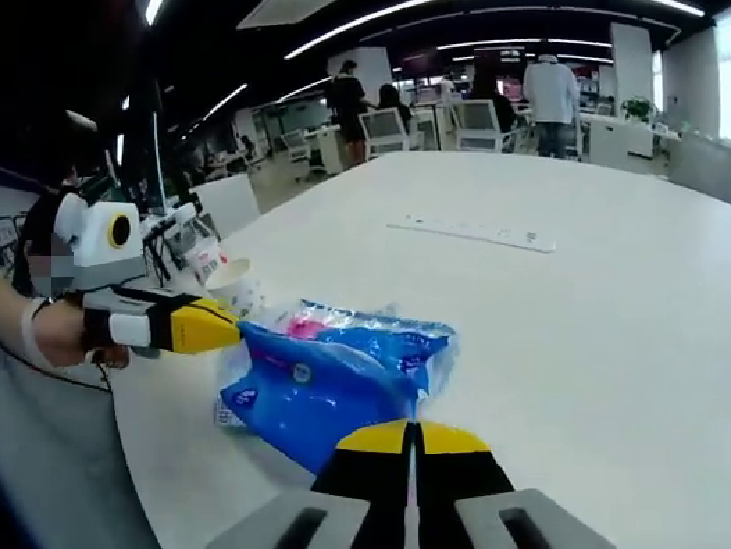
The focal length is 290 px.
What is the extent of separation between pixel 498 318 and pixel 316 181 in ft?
14.099

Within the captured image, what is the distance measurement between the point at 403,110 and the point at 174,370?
9.946 feet

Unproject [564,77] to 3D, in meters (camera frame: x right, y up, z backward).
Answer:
(1.550, 1.702, -1.591)

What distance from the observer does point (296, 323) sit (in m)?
0.207

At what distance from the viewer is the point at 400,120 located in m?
2.540

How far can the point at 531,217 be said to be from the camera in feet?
1.462

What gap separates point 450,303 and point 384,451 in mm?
255

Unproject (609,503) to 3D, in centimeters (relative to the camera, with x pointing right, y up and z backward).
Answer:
(16.0, -15.8, -9.8)

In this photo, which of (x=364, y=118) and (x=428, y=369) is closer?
(x=428, y=369)

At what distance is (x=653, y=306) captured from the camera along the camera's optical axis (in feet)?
0.703

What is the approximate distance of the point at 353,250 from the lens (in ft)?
1.583

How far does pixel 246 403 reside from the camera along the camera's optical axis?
15.5 centimetres

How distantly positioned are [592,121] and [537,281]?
2787 millimetres

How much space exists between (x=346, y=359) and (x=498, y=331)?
7.30 inches

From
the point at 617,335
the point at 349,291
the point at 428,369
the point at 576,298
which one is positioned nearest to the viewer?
the point at 428,369

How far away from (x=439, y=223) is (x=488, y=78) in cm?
281.8

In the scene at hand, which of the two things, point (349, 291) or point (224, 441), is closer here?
point (224, 441)

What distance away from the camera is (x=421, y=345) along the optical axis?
0.159 meters

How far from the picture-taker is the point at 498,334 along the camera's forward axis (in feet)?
0.868

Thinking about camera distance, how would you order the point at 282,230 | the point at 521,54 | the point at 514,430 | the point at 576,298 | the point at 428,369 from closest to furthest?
the point at 428,369, the point at 514,430, the point at 576,298, the point at 282,230, the point at 521,54

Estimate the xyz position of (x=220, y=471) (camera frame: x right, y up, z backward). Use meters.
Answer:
(-0.145, -0.179, -0.204)

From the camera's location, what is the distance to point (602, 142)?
184.5cm

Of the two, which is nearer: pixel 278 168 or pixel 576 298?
pixel 576 298
